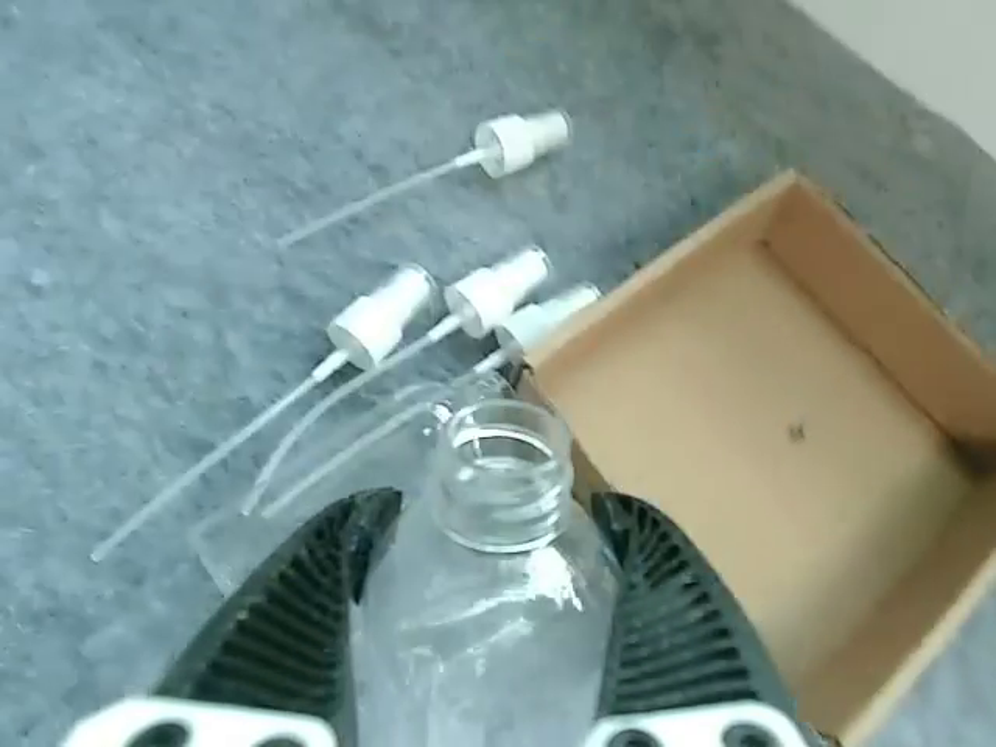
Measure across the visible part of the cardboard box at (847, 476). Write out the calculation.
Actual span ≈ 15.4 cm
Edge pixels: (661, 257), (963, 613)
Apparent span = √((963 − 661)² + (613 − 257)²) = 467 px
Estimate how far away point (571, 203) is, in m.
0.312
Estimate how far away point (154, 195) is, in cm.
27.6
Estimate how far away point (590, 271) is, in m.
0.300
